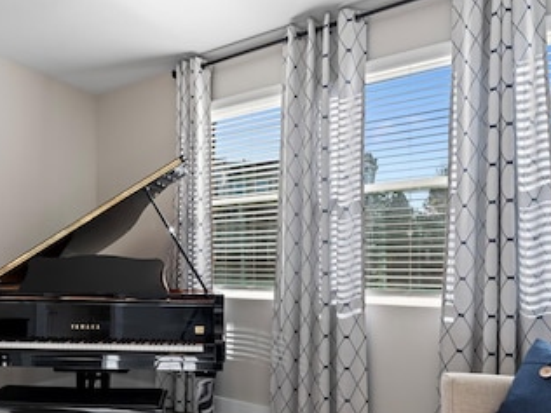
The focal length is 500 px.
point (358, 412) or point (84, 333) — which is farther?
point (358, 412)

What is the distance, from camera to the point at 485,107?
2.86m

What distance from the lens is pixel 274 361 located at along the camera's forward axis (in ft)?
10.5

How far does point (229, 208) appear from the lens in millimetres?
3738

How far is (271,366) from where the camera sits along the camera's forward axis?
10.8ft

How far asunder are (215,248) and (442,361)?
1733 millimetres

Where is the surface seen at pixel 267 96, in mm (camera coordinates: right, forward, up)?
(-85, 3669, 749)

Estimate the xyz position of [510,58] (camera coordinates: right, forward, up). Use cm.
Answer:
(109, 279, 69)

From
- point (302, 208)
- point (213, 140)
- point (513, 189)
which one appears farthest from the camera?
point (213, 140)

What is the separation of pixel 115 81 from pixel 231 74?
1.02 m

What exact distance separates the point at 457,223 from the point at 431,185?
1.16ft

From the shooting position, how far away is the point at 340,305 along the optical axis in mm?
3027

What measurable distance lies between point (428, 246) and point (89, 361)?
1987mm

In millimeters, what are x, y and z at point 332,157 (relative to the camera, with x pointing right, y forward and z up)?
(311, 3176, 276)

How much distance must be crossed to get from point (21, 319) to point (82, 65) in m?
2.21

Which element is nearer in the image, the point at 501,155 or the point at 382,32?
the point at 501,155

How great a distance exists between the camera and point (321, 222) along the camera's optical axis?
3.14 m

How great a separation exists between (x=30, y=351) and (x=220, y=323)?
0.91 m

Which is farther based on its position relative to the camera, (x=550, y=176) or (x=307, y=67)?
(x=307, y=67)

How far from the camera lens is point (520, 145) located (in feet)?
8.96

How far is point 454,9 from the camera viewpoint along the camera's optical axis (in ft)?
9.87

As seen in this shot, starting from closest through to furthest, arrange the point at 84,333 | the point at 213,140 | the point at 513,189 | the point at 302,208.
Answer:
the point at 84,333
the point at 513,189
the point at 302,208
the point at 213,140

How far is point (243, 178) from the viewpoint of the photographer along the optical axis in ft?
12.2
